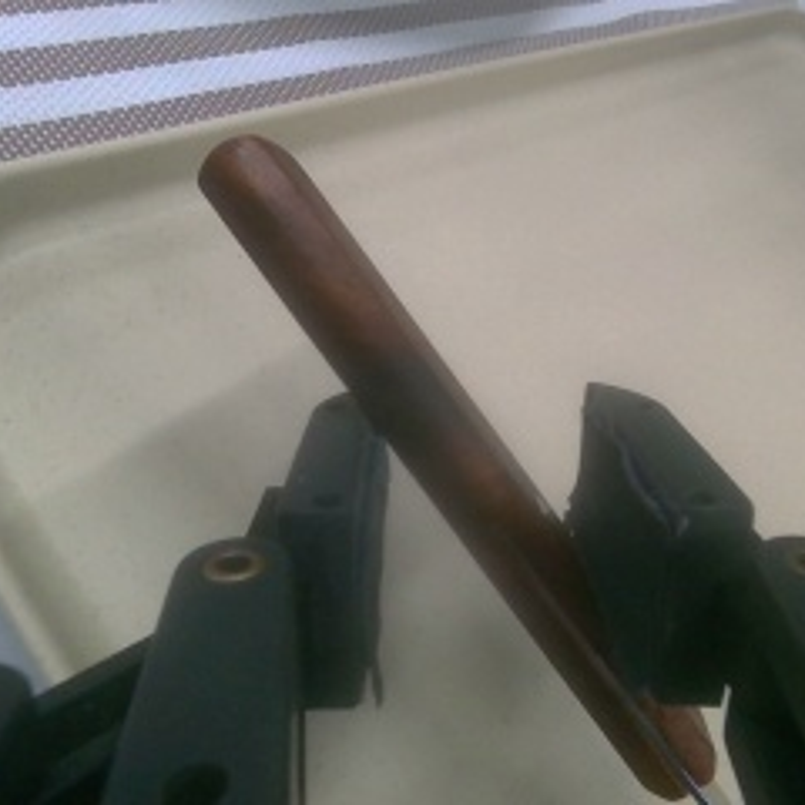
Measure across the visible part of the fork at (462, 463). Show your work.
True size ~ 1.1 cm
Endpoints: (425, 491), (498, 437)
Apparent size = sqrt((498 - 425)**2 + (491 - 437)**2) = 91 px
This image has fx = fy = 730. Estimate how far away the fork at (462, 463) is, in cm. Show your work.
Distance = focal length * true size / apparent size = 730 * 1.1 / 91 = 8.8 cm
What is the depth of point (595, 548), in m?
0.09
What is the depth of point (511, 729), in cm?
11.5
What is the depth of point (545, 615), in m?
0.09
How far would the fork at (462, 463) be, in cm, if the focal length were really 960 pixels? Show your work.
Distance = focal length * true size / apparent size = 960 * 1.1 / 91 = 11.6 cm
